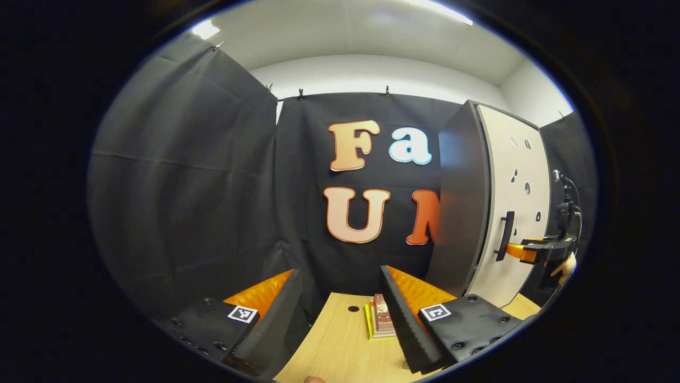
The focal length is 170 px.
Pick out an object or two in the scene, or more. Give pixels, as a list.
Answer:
- tabletop [334,346]

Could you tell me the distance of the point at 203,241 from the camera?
1.375ft

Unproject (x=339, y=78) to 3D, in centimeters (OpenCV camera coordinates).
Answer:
(0.4, -104.3, 107.5)

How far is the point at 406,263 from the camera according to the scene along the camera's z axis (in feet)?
2.575

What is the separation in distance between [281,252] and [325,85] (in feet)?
4.387

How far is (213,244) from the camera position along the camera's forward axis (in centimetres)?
46.1

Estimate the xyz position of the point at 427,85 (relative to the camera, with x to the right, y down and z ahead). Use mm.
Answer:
(758, -1049, 1033)

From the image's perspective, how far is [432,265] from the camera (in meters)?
0.617

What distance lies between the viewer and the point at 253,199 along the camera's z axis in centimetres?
73.6

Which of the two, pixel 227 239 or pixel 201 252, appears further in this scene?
pixel 227 239

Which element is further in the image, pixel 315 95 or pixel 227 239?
pixel 315 95

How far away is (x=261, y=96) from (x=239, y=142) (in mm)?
390

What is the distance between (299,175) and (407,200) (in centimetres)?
60.8

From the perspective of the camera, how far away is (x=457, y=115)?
0.436 meters

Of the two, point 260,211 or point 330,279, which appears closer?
point 260,211

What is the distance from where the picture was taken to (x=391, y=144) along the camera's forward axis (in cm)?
86.0

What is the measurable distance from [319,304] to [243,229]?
0.861 metres

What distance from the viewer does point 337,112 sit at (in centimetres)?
94.3
